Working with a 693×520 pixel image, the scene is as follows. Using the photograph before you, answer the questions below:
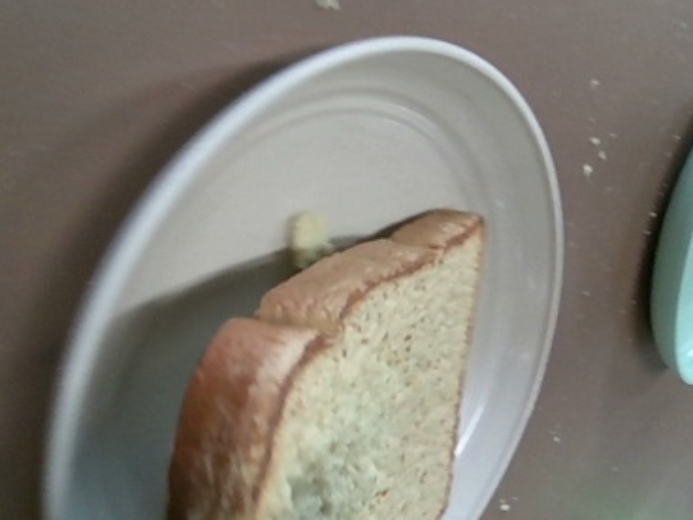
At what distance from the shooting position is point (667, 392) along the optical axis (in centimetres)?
51.1

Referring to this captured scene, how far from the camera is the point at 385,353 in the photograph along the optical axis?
0.175 m

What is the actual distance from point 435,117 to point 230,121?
0.291 ft

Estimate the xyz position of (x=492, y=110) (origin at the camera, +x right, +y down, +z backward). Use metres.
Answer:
(0.045, -0.046, -0.226)

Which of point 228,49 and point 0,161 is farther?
point 228,49

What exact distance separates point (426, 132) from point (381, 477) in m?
0.103

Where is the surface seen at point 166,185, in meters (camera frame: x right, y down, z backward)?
(-0.035, -0.014, -0.144)

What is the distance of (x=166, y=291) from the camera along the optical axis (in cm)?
16.6

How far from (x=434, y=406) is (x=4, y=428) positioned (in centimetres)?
11.2

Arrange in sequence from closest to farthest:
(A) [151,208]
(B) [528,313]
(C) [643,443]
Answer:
(A) [151,208] → (B) [528,313] → (C) [643,443]

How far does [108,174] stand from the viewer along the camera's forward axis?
160mm

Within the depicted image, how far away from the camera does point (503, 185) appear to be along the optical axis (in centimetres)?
24.9

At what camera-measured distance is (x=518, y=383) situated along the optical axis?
11.33 inches

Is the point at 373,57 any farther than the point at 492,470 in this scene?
No

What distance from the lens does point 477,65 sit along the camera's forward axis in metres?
0.206

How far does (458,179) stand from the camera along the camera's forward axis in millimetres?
241

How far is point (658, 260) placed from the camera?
15.94 inches

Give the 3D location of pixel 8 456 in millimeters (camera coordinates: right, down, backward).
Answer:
(-74, 43, -160)

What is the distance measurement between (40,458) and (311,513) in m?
0.063

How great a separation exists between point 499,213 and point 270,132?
0.108 m

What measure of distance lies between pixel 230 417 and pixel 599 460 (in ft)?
1.202

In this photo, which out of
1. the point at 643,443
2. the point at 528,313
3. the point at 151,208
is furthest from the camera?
the point at 643,443

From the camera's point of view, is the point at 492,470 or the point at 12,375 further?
the point at 492,470
